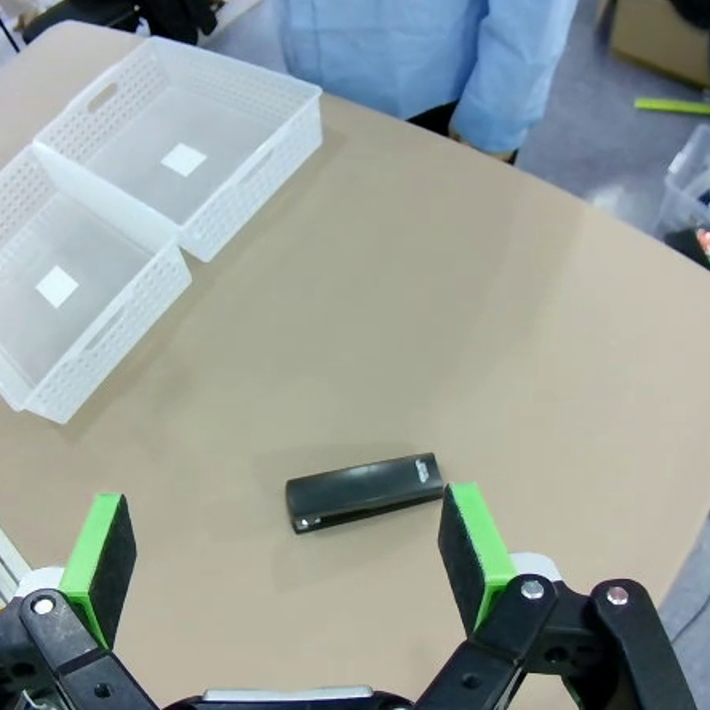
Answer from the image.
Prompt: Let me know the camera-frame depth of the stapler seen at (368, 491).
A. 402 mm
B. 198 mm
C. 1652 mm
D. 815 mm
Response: A.

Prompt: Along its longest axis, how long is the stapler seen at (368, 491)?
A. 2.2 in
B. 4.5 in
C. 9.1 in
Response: B.

